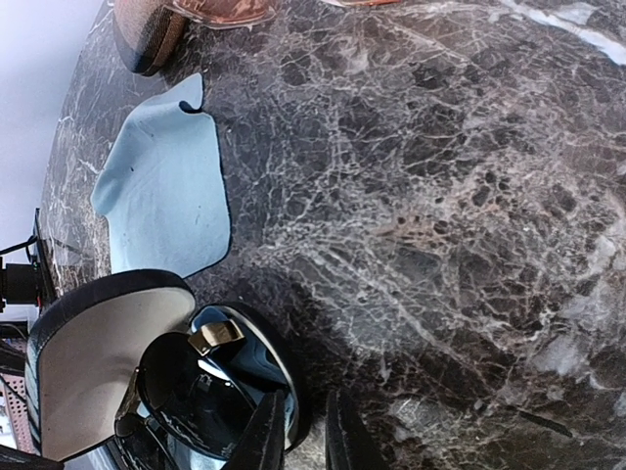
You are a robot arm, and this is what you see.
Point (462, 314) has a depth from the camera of 3 in.
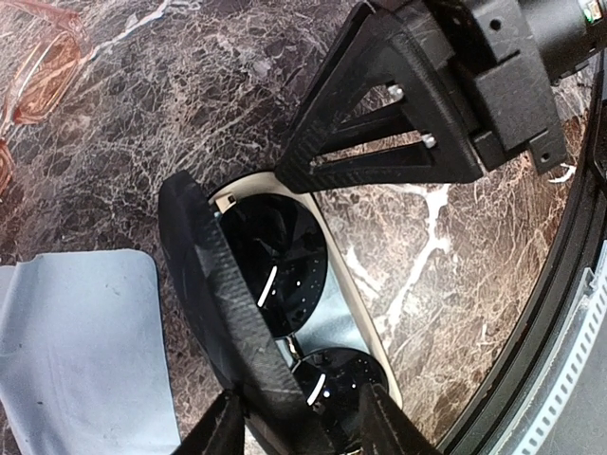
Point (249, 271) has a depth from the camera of 6 in.
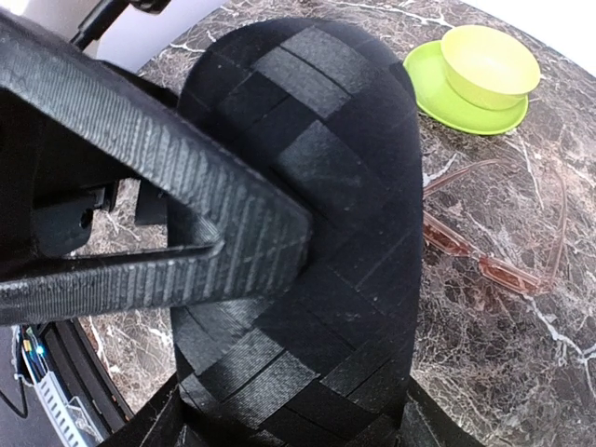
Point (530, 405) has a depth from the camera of 7 in.
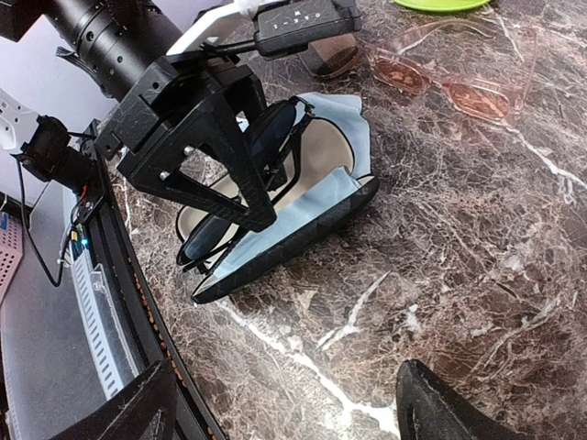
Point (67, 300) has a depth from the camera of 15 in.
